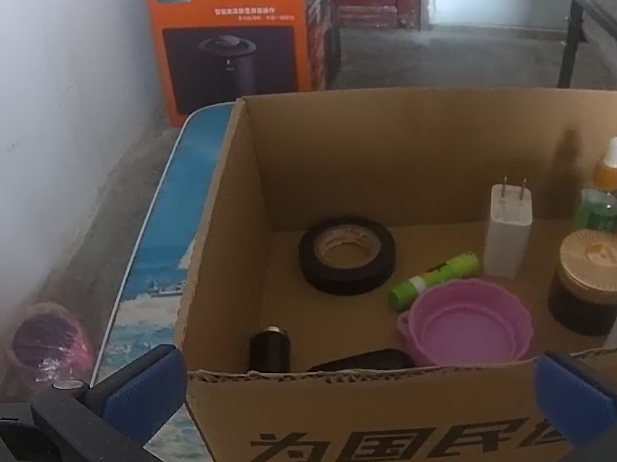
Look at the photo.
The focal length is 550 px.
Horizontal move in the image needed to bring the orange box at [240, 27] to the black tape roll: right.
The depth of the orange box at [240, 27] relative to the black tape roll, from the camera's perspective: farther.
